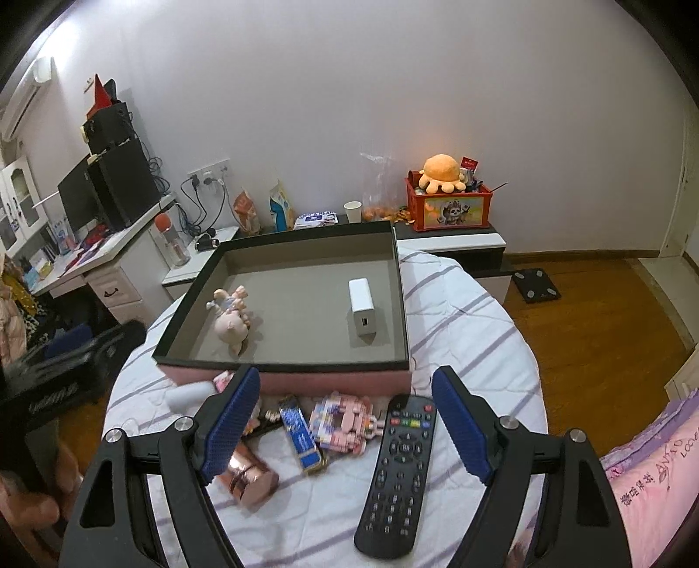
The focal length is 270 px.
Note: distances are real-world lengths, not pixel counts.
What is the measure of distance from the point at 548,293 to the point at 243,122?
170.8 centimetres

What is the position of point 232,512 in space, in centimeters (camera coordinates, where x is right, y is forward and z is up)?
(-10.1, 17.1, -19.2)

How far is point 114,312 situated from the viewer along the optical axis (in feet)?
3.044

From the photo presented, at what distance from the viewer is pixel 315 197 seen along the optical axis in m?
1.165

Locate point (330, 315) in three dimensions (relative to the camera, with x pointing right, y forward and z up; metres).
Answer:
(-0.017, 0.329, -0.019)

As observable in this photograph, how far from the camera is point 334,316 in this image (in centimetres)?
32.7

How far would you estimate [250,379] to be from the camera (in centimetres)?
10.4

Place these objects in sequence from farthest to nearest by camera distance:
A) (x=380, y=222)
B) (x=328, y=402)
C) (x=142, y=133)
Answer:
(x=142, y=133) > (x=380, y=222) > (x=328, y=402)

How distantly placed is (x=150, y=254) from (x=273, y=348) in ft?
3.436

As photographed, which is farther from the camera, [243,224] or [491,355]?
[243,224]

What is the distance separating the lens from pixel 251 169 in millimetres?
1066

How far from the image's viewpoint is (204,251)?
111.1cm

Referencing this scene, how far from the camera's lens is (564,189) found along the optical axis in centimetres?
101.3

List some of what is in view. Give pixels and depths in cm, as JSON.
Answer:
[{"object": "pink brick-built toy", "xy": [345, 422], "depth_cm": 20.8}, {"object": "blue bib", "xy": [229, 302], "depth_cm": 31.0}, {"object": "black remote control", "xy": [395, 472], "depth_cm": 18.0}, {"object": "blue flat pack", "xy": [299, 439], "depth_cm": 21.3}, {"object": "white rectangular power block", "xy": [361, 305], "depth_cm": 27.8}, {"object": "shiny copper-coloured cylinder", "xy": [247, 476], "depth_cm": 16.8}]

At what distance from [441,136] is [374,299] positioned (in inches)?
38.94

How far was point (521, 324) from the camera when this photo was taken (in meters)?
1.079

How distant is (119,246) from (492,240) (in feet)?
4.801

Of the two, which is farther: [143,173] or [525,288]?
[525,288]
